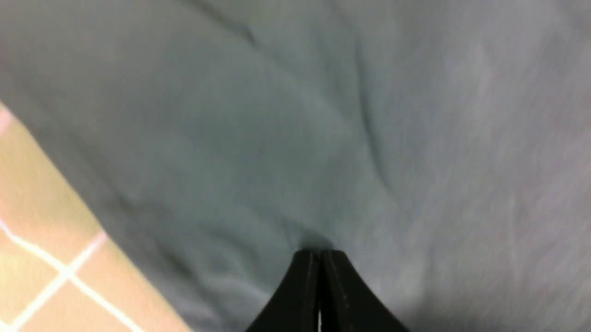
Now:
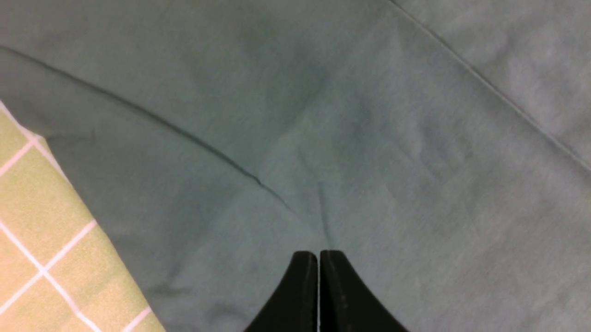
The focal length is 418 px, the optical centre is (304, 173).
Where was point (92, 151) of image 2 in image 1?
out of view
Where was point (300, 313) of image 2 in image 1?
on the gripper
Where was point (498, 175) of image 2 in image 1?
out of view
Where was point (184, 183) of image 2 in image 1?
[130, 41]
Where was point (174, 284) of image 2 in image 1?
[139, 197]
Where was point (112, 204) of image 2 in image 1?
[26, 79]
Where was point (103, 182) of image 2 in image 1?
[5, 43]
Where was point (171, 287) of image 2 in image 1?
[134, 202]
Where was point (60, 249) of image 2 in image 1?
out of view
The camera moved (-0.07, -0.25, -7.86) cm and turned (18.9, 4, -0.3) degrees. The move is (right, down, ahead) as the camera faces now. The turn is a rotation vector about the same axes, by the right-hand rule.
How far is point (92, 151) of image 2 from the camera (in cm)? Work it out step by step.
In image 1: out of view, so can't triangulate
Depth by eye ≈ 20.0 cm
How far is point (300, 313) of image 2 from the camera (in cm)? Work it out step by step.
In image 1: it moves with the camera, so can't triangulate
Depth by eye ≈ 8.2 cm
